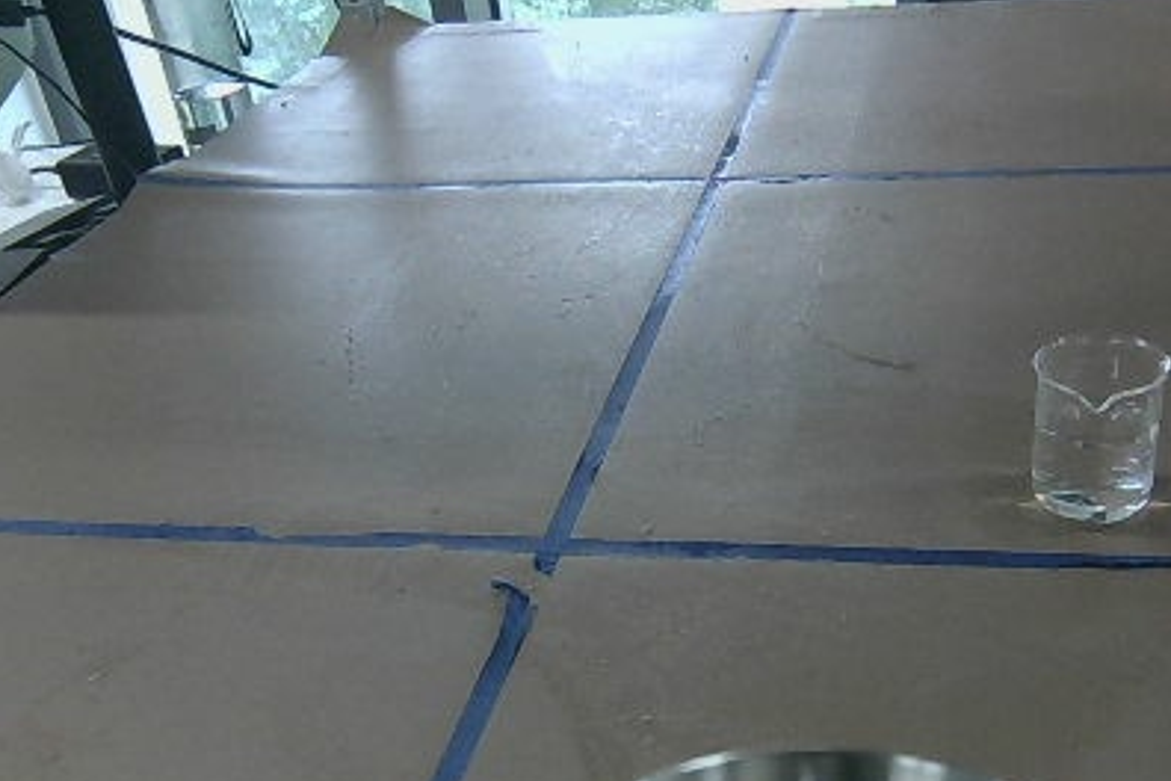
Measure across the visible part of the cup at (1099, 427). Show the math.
Physical size ~ 4.4 cm
Opposite edges: (1036, 427), (1157, 427)
Size in the image = 1157 - 1036 = 121 px
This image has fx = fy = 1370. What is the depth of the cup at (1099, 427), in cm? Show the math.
Distance from the camera = focal length * physical size / size in the image = 1370 * 4.4 / 121 = 49.8 cm
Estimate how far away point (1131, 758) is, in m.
0.430
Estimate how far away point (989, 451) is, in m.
0.580
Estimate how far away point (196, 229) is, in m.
0.870
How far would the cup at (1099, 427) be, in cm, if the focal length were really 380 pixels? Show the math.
Distance from the camera = focal length * physical size / size in the image = 380 * 4.4 / 121 = 13.8 cm
